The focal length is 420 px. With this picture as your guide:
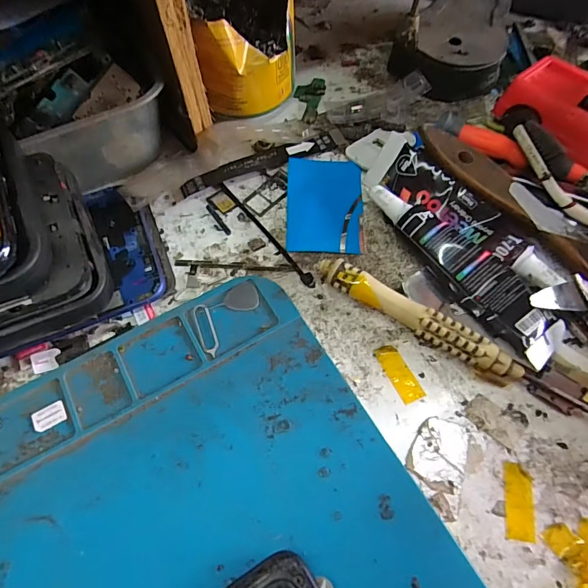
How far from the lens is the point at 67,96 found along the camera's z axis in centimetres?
20.1

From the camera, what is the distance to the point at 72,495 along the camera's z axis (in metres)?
0.155

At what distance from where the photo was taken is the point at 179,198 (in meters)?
0.222

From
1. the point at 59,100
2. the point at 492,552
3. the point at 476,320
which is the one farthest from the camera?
the point at 59,100

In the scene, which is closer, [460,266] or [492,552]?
[492,552]

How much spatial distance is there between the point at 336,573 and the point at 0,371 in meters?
0.159

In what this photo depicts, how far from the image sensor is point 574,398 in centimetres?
16.3

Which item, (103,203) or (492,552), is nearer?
(492,552)

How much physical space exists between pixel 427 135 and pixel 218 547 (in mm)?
204

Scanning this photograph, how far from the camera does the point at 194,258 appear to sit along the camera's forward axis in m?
0.206

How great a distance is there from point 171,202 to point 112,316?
70mm

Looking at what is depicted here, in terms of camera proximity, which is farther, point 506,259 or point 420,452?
point 506,259

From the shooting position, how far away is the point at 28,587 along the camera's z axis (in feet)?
0.469

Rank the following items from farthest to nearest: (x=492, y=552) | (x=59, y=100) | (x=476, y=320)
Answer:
(x=59, y=100) > (x=476, y=320) > (x=492, y=552)

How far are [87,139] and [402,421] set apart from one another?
0.628 ft

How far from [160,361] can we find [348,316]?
0.085 metres

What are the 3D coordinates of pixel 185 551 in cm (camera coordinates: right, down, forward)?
(-3.8, 9.1, 14.7)

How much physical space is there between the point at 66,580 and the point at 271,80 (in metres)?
0.240

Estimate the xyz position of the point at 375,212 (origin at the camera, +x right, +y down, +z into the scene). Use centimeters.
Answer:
(4.2, -4.3, 21.7)

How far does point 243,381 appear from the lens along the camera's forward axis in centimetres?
17.5

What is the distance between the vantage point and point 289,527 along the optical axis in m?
0.150

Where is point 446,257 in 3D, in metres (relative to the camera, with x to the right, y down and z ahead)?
(0.069, -0.017, 0.187)

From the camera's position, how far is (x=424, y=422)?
6.57 inches
